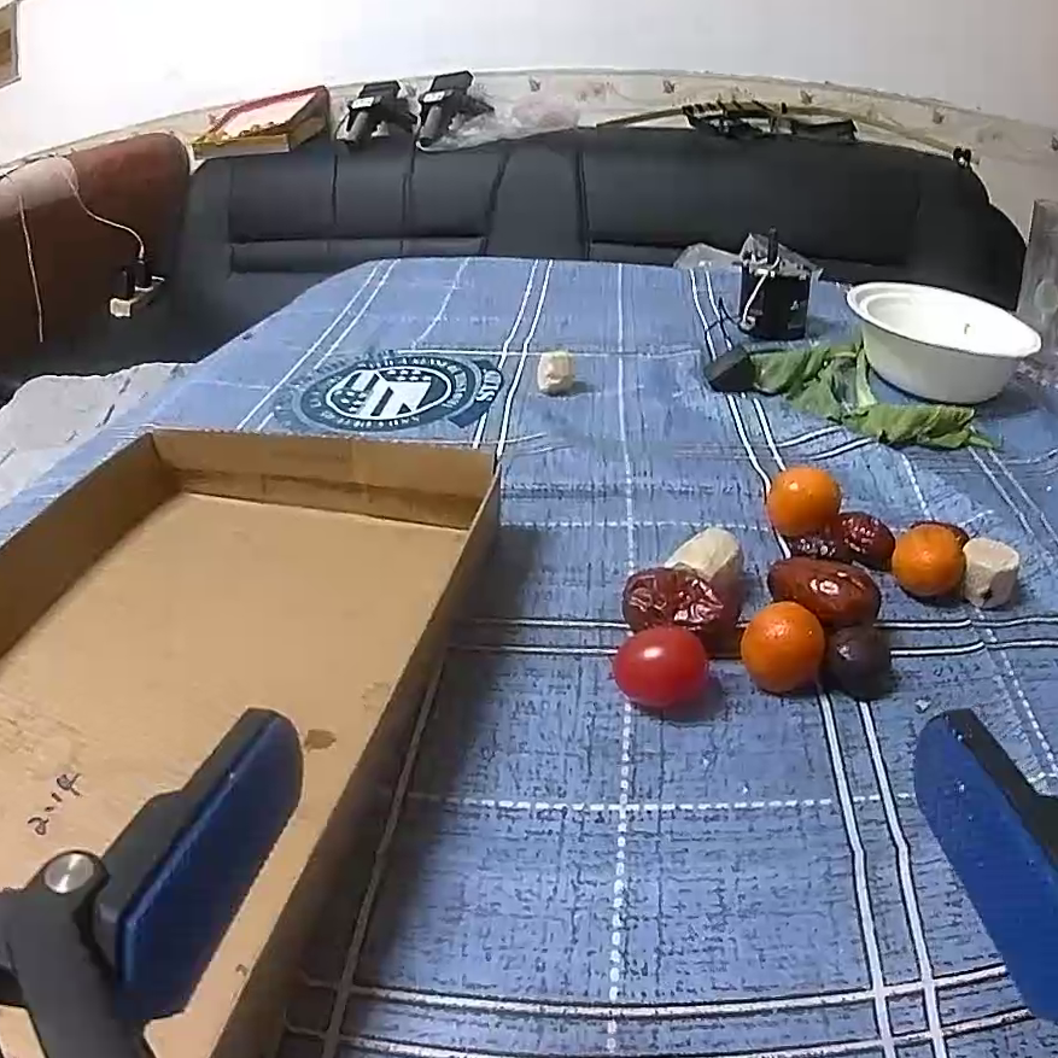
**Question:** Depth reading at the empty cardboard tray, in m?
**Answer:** 0.262

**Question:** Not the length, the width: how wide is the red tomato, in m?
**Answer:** 0.032

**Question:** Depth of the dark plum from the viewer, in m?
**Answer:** 0.246

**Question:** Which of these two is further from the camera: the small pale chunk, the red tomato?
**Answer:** small pale chunk

